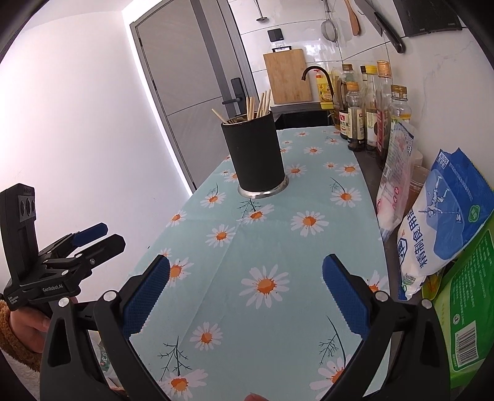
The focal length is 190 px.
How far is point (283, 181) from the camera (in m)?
0.412
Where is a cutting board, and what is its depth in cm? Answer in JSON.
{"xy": [285, 67], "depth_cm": 93.7}
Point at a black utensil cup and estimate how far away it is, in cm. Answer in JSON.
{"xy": [253, 144], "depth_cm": 34.1}
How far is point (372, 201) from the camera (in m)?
0.295
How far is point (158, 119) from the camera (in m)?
1.513
